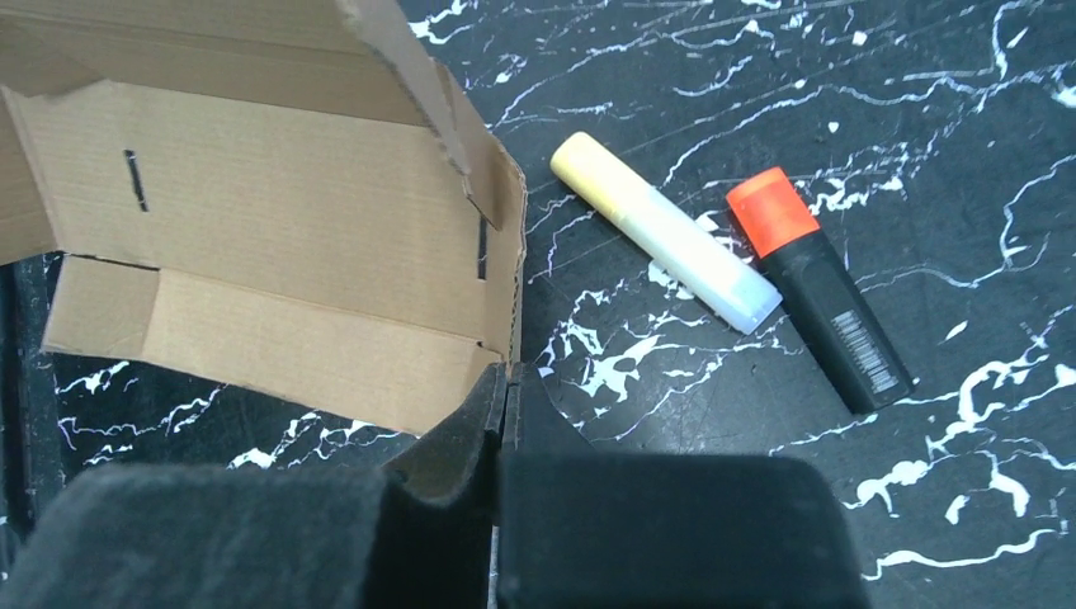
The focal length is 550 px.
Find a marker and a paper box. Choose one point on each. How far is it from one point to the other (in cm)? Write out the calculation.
Marker: pixel (835, 322), depth ≈ 21.6 cm
Paper box: pixel (259, 170), depth ≈ 19.6 cm
Difference across the image ≈ 22.4 cm
Depth difference = 21.6 - 19.6 = 2.0 cm
Distance = √(difference across the image² + depth difference²) = √(22.4² + 2.0²) = 22.5 cm
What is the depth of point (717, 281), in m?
0.23
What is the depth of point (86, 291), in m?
0.23
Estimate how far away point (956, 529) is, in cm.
20.3
